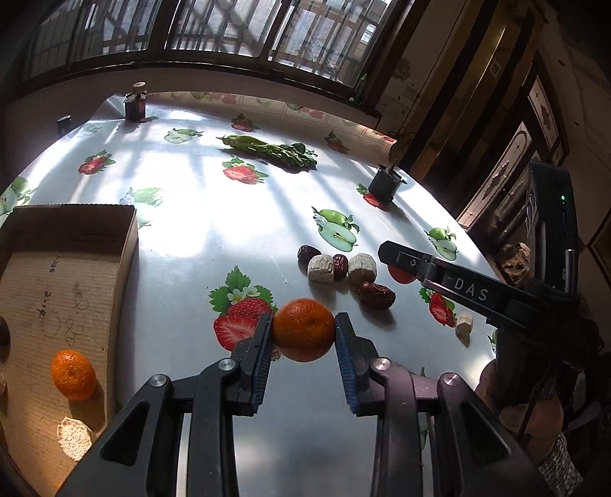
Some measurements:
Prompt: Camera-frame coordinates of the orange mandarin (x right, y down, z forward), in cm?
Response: (-0.1, 3.3, 10.6)

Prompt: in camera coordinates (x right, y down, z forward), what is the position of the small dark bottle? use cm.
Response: (-40.4, -36.4, 35.9)

